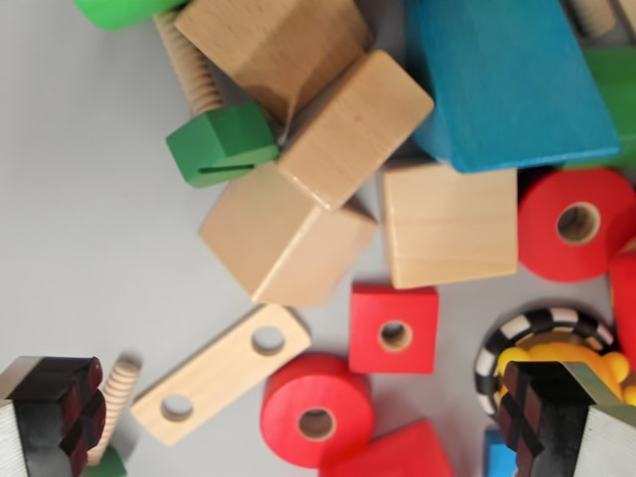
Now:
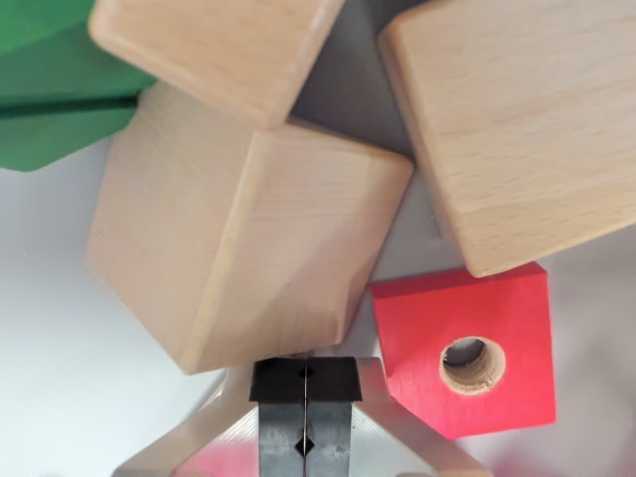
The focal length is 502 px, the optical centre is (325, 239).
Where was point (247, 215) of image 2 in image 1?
[301, 239]
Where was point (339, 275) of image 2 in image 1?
[334, 275]
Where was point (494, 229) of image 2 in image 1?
[413, 268]
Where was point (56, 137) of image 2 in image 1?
[216, 183]
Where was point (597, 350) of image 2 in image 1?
[463, 343]
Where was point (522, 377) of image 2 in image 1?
[417, 347]
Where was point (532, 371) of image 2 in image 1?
[423, 345]
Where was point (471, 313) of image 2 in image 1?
[397, 308]
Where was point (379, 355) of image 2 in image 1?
[345, 323]
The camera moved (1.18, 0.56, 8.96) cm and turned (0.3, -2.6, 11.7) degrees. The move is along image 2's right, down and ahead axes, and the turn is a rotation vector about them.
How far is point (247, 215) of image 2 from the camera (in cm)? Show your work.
Match in image 1: (301, 239)
Lens distortion: small
Corrected for the turn = (301, 239) rotated by (-0.3, 2.6, -11.7) degrees = (324, 244)
Disparity in x = 324 - 247 = 77 px
Pixels from centre = 324 - 325 = -1 px
Depth = (focal length × move right - pixels from centre × move ahead) / disparity = (502 × 1.18 - (-1) × 8.96) / 77 = (592.36 - (-8.96)) / 77 = 601.32 / 77 = 7.8 cm
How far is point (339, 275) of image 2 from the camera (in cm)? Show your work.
Match in image 1: (334, 275)
Lens distortion: small
Corrected for the turn = (334, 275) rotated by (-0.3, 2.6, -11.7) degrees = (364, 273)
Disparity in x = 364 - 339 = 25 px
Pixels from centre = 364 - 325 = 39 px
Depth = (focal length × move right - pixels from centre × move ahead) / disparity = (502 × 1.18 - 39 × 8.96) / 25 = (592.36 - 349.44) / 25 = 242.92 / 25 = 9.7 cm
